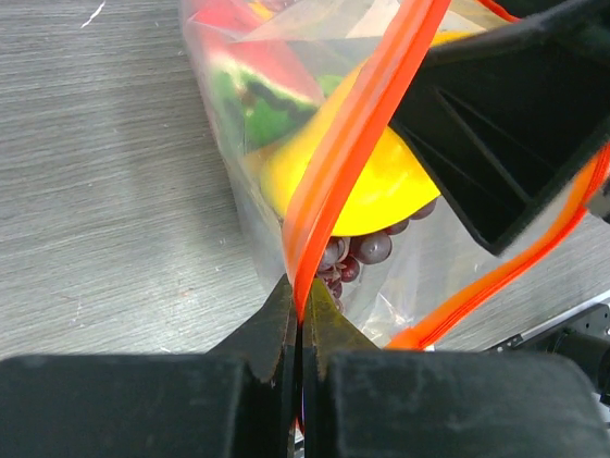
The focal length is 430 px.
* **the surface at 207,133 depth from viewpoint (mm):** 335
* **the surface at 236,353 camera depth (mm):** 81
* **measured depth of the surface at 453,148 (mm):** 138
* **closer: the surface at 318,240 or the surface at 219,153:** surface at 318,240
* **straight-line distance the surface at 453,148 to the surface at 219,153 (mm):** 235
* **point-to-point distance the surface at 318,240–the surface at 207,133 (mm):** 235
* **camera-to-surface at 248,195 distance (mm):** 339
